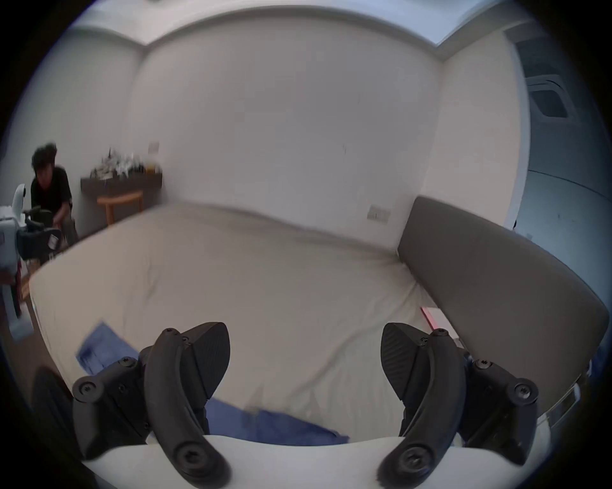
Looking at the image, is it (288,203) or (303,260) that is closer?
(303,260)

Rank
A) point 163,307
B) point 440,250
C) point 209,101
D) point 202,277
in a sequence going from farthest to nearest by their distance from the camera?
point 209,101, point 440,250, point 202,277, point 163,307

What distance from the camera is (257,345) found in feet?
1.455

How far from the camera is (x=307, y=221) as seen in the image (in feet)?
4.598

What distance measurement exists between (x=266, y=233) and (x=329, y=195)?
54.7 centimetres

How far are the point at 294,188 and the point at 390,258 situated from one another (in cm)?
88.2

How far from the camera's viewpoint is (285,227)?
53.02 inches

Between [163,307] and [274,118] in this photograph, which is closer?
[163,307]

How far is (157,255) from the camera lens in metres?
0.663

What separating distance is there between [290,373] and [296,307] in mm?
260

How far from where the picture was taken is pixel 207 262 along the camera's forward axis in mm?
734

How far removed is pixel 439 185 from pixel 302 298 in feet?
3.859

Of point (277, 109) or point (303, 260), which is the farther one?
point (277, 109)

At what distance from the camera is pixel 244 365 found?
1.238 feet

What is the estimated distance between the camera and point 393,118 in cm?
103.7

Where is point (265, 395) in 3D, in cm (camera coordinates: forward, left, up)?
(31.6, 9.4, -34.9)

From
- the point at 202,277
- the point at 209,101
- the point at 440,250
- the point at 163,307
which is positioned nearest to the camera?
the point at 163,307

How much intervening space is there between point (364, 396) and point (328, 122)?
4.878ft

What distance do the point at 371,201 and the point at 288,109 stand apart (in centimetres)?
94.4

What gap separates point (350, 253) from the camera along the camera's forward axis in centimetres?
116.1

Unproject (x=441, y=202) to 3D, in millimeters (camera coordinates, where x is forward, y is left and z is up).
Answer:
(904, -849, 265)

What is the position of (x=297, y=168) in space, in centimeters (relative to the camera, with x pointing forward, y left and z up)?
(125.5, 6.3, 56.4)

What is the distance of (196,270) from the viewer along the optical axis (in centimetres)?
66.6
